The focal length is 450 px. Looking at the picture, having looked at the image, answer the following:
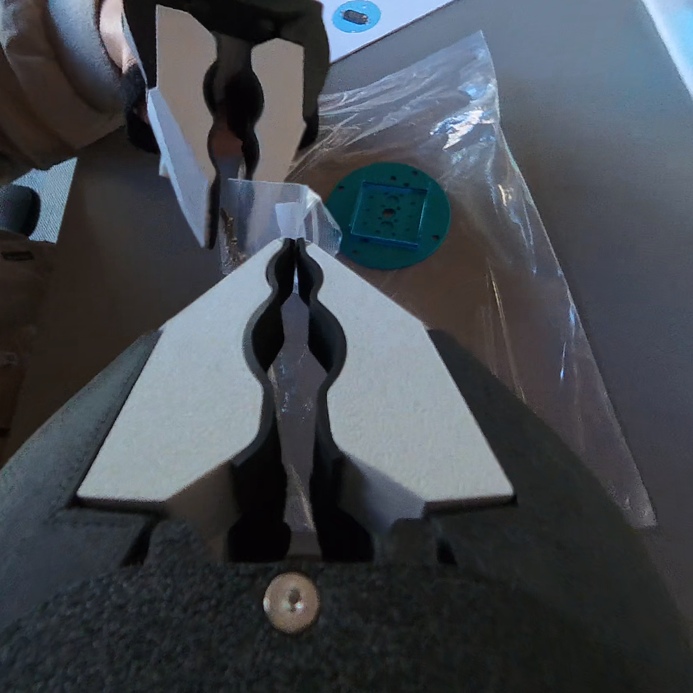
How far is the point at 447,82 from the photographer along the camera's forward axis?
0.301 m

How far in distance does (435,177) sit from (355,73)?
0.378ft

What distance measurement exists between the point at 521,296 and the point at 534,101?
0.152 m

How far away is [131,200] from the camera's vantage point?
299 mm

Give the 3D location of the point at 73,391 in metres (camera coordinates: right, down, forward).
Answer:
(-0.165, 0.026, 0.259)

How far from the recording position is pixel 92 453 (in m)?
0.069

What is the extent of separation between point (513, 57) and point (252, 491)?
372 millimetres

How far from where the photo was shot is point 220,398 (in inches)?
3.13

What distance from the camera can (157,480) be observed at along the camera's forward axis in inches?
2.63

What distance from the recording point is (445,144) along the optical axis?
29.7 centimetres

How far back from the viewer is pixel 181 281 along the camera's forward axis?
279 millimetres

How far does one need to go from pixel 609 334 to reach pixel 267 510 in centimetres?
20.4

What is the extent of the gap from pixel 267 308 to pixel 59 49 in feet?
0.895

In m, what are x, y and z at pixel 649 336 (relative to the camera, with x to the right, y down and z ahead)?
(0.159, -0.008, 0.261)

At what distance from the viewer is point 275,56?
185mm

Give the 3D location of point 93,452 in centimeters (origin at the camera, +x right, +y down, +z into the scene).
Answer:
(-4.0, 1.6, 6.9)

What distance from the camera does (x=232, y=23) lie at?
0.613ft
